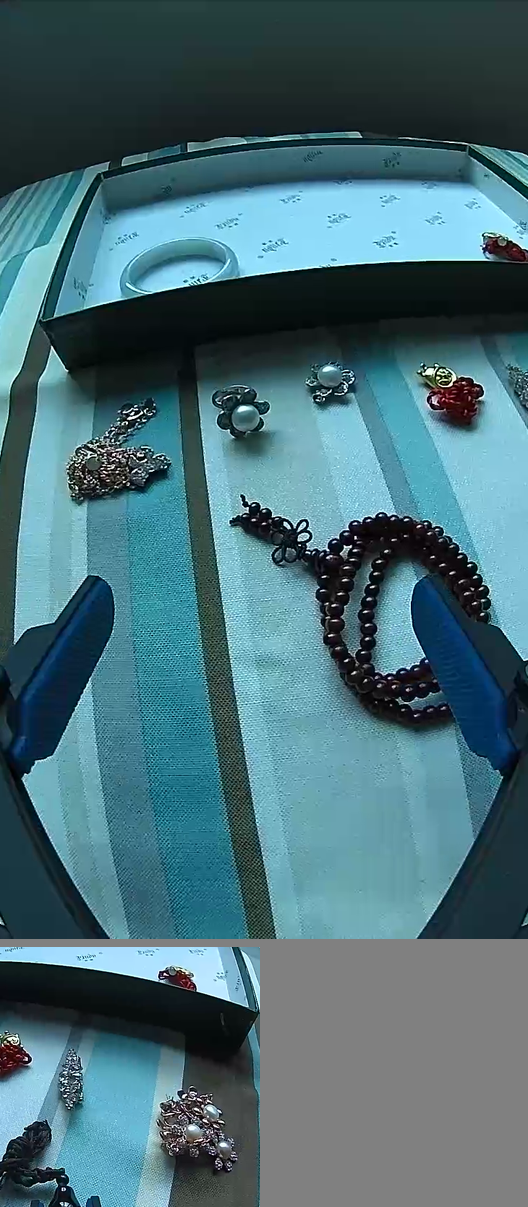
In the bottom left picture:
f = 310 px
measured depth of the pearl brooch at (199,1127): 15.2 cm
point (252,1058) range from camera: 20.7 cm
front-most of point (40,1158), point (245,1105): point (40,1158)
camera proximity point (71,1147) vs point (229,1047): point (71,1147)
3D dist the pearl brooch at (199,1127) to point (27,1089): 9.6 cm
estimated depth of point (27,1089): 16.5 cm
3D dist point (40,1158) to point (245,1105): 12.4 cm
